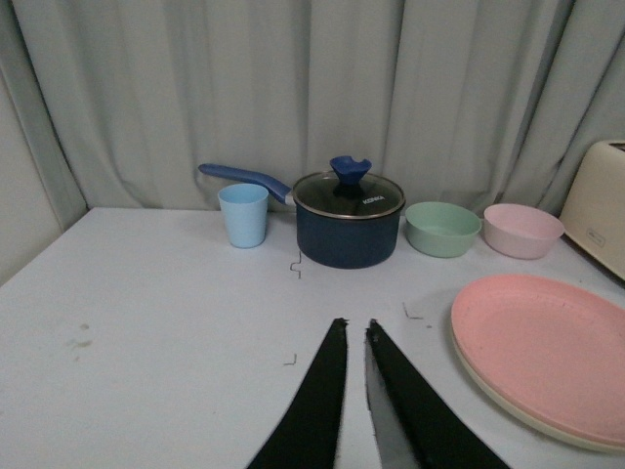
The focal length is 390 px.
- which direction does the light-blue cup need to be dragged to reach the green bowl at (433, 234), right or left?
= right
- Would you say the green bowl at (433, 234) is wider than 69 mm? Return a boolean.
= true
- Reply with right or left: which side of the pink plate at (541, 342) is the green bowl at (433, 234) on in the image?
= left
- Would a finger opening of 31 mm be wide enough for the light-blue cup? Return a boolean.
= false
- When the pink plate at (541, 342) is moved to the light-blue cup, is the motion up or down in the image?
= up
